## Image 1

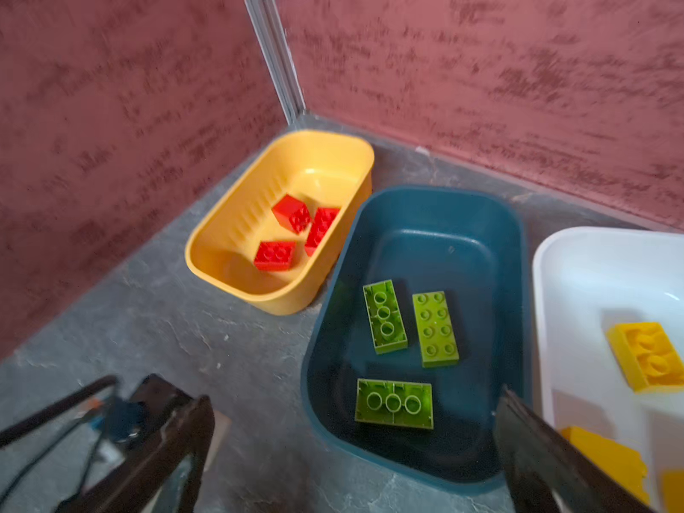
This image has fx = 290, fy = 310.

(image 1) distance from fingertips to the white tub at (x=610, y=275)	12.2 in
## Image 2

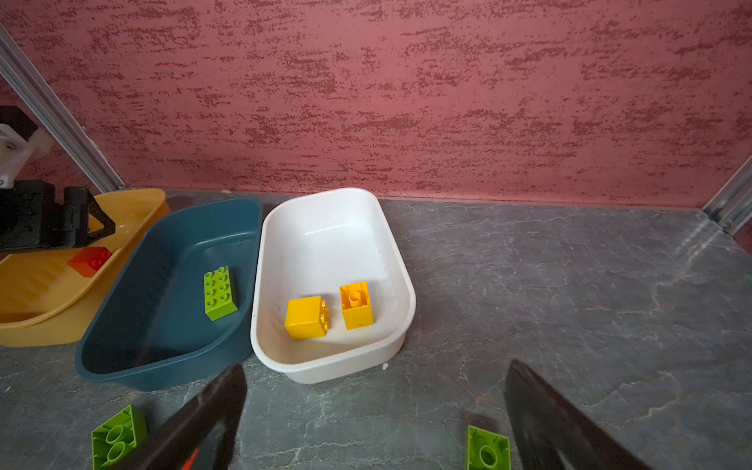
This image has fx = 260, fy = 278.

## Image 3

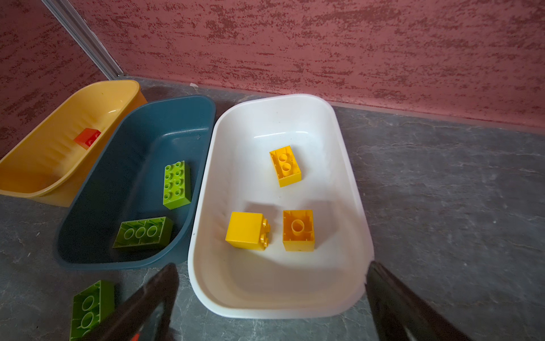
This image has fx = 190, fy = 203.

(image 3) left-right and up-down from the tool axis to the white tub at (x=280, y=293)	0.5 in right, 4.5 in down
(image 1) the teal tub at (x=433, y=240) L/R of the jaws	right
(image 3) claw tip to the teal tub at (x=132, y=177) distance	12.3 in
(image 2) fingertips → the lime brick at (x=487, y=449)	7.5 in
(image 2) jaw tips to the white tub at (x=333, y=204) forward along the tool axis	12.8 in
